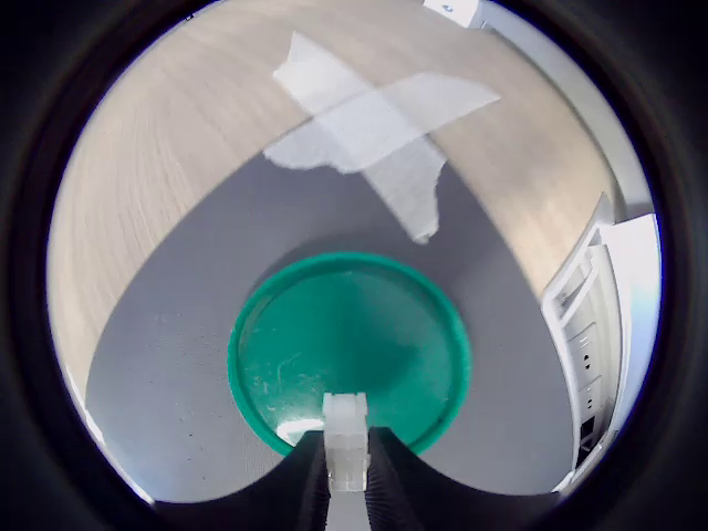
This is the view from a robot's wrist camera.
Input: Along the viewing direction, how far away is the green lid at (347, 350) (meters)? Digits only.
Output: 0.104
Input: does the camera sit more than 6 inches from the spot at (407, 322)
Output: no
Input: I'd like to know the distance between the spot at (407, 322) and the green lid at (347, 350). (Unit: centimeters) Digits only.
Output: 2.2
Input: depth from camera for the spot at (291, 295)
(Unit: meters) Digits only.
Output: 0.102
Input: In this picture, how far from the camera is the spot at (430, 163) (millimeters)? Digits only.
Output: 109
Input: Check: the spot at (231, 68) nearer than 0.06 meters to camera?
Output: no
